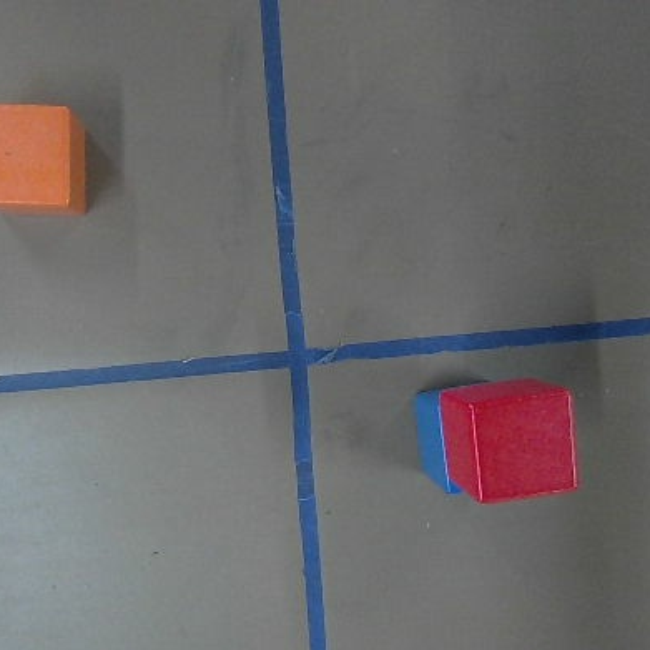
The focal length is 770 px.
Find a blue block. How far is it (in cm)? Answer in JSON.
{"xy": [428, 403], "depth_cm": 42.9}
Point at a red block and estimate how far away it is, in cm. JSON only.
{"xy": [509, 431], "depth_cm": 36.0}
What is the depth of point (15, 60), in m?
0.426
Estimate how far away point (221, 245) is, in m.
0.441
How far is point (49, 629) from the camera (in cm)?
46.9
